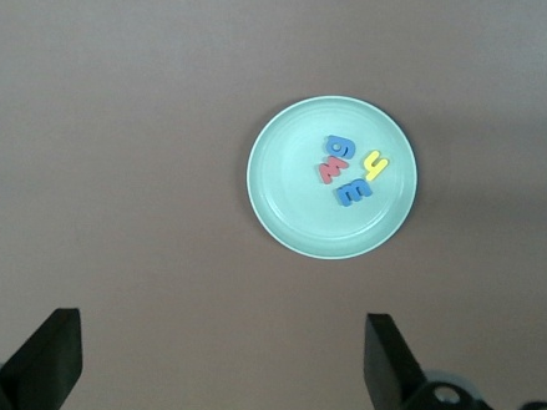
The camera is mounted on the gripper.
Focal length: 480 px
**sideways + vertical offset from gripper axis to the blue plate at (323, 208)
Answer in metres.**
0.095 to the right, then 0.043 down

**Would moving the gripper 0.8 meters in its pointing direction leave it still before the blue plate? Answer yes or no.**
No

